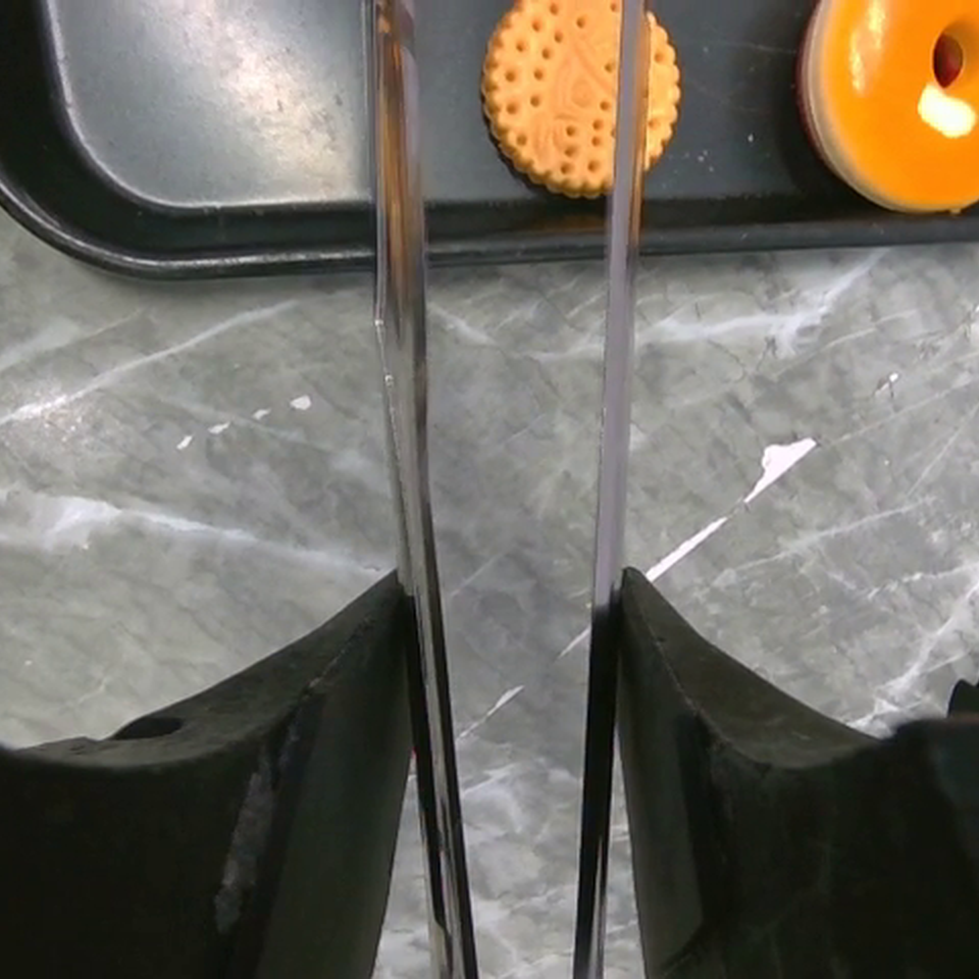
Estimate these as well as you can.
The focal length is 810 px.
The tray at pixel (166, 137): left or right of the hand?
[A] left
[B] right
[A]
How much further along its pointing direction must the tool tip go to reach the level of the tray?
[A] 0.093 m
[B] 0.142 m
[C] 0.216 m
[A]
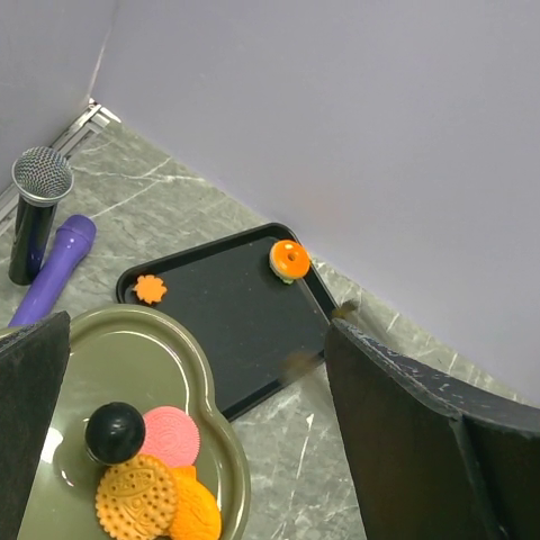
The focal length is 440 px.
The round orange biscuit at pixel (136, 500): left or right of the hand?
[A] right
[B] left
[B]
